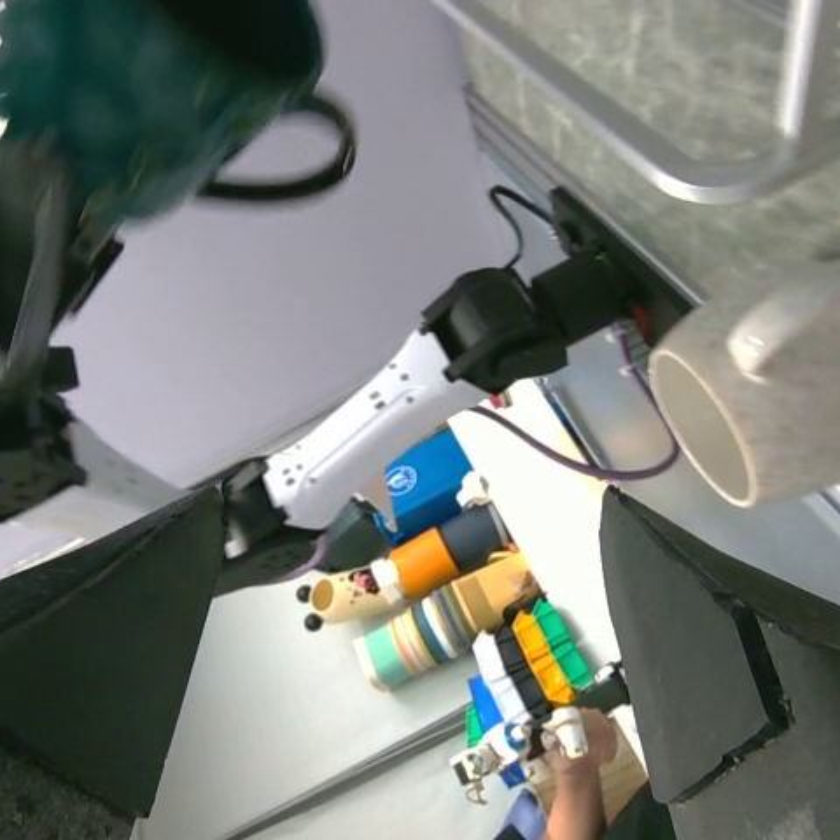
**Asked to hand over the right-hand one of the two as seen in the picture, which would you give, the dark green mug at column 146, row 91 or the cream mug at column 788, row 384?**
the cream mug

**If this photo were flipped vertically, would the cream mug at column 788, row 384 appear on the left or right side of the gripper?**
right

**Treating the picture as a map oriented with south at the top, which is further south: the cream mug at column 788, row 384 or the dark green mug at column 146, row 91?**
the dark green mug

